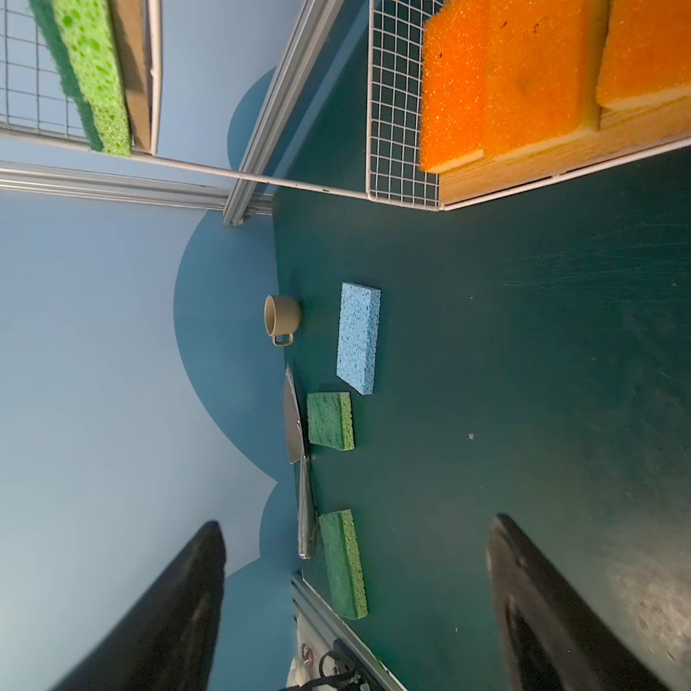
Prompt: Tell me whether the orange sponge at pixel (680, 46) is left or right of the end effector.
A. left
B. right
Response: B

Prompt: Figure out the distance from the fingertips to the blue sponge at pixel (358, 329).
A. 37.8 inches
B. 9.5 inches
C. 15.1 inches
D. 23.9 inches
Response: C

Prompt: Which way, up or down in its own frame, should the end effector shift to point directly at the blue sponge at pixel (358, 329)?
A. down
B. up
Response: A

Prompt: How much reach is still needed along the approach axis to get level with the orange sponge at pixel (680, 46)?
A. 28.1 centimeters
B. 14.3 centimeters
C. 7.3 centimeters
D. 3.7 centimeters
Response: B

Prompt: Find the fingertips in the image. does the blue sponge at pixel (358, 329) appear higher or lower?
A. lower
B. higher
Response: B

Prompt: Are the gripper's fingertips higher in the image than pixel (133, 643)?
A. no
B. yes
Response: B

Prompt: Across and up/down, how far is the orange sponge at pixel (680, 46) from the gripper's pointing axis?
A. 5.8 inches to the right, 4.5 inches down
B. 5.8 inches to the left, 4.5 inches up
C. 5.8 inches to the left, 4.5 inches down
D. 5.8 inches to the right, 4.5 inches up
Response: D

